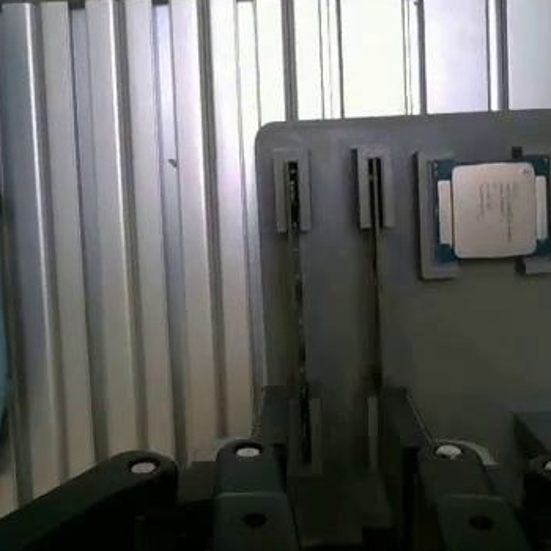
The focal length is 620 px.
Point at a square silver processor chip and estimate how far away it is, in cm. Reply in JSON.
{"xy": [495, 194], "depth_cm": 27.5}
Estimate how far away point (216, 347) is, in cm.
30.4
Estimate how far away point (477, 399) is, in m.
0.294
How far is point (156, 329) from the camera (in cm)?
30.3
